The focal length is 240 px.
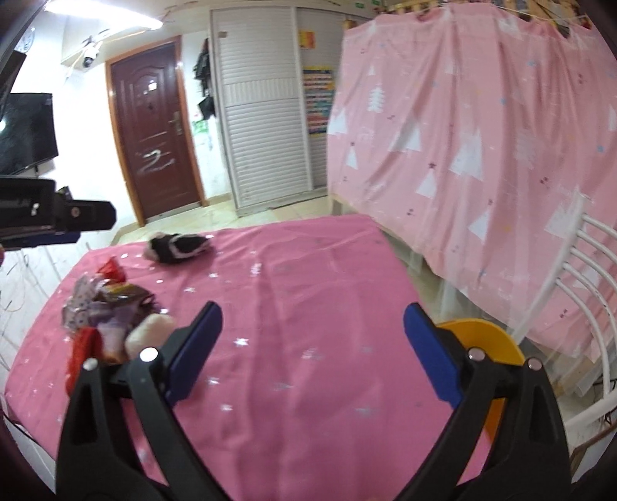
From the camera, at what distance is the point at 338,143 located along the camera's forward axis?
5.077ft

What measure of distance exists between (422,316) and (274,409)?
0.116 m

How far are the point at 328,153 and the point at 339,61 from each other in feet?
3.860

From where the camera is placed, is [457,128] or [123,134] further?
[123,134]

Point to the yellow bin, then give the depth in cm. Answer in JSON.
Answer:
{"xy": [486, 343], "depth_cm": 28.4}

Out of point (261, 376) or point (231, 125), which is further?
point (231, 125)

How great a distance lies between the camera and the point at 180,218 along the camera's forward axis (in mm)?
2316

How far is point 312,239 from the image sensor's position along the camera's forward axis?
0.312m

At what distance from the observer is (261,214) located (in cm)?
219.3

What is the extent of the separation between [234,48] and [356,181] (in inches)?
61.19

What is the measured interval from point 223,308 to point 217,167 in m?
2.558

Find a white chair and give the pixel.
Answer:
(558, 273)

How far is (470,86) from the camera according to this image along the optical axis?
67.5 centimetres

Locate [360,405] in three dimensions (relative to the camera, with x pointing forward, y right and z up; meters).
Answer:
(0.130, 0.032, -0.110)

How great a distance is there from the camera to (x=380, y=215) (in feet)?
4.412

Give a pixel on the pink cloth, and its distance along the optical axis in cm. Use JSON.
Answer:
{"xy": [308, 293], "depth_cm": 23.1}

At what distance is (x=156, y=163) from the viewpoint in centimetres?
211.7

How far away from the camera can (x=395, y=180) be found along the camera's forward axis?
1.199m

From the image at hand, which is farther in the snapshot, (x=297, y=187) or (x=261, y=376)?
(x=297, y=187)

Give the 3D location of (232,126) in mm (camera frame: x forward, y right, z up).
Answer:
(1765, -686, 987)
